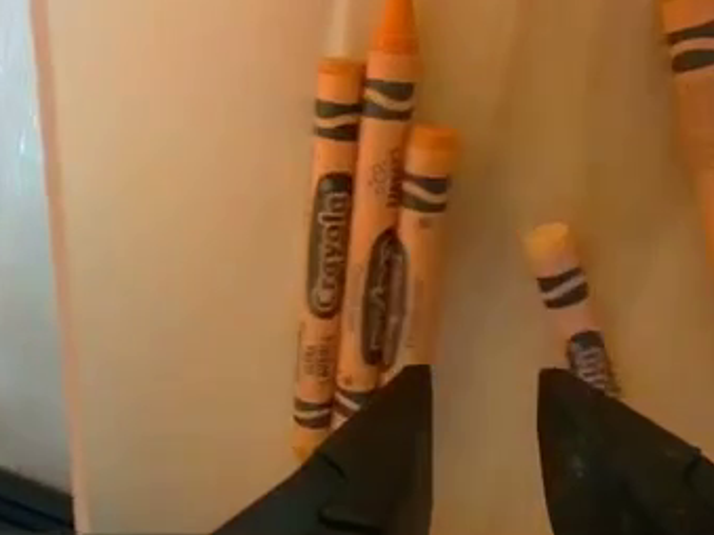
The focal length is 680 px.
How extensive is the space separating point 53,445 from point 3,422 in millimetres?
14

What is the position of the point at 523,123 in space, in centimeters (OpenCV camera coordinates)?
(3.0, -2.5, 11.9)

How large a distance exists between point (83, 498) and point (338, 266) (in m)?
0.10

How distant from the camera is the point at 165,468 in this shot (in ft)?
0.56

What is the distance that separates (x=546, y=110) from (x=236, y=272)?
70 mm

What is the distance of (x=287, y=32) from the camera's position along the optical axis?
124mm

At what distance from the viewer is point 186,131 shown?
0.448ft

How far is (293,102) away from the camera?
129 mm

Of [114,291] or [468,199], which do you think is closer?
[468,199]

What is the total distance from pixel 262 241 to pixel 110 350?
48 mm

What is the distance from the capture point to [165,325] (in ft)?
0.51

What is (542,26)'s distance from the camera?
0.368 ft

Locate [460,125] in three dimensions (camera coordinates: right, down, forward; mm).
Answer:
(19, -25, 122)

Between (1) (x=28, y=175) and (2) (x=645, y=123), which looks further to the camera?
(1) (x=28, y=175)

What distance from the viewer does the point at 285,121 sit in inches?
5.13

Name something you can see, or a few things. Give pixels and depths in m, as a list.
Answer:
- orange crayons (373, 232): 0.126 m

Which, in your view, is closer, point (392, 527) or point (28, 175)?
point (392, 527)

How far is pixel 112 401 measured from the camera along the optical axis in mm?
166
